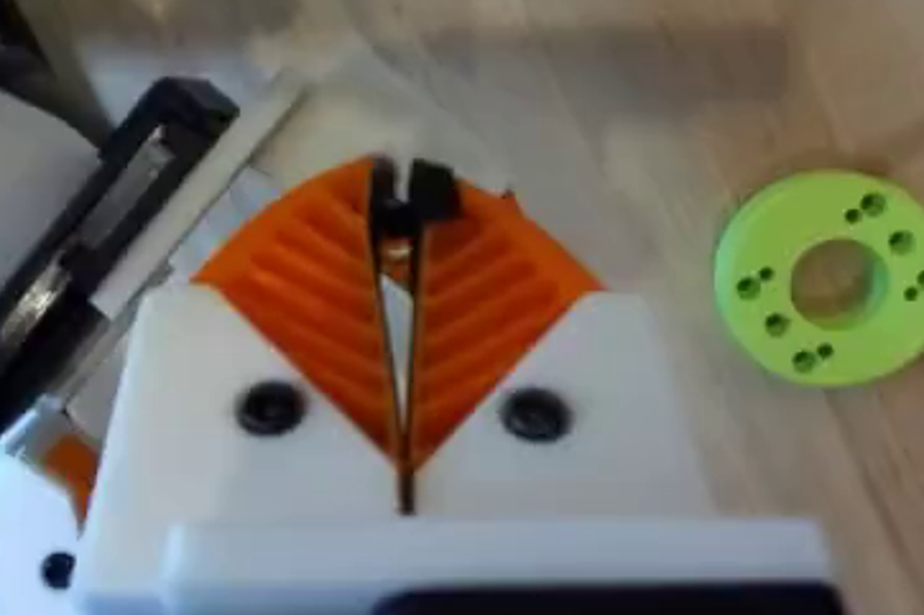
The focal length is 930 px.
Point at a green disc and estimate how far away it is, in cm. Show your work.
Position in the image: (823, 207)
Opposite edges: (834, 172), (834, 386)
Size in the image = 386 - 172 = 214 px
Real size ~ 8.6 cm
Distance = focal length * real size / size in the image = 930 * 8.6 / 214 = 37.4 cm
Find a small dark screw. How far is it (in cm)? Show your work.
Position in the image: (534, 414)
Opposite edges: (501, 415), (570, 415)
Size in the image = 570 - 501 = 69 px
Real size ~ 1.0 cm
Distance = focal length * real size / size in the image = 930 * 1.0 / 69 = 13.5 cm
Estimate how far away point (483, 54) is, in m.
0.393
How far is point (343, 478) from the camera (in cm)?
12.6
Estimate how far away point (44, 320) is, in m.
0.200
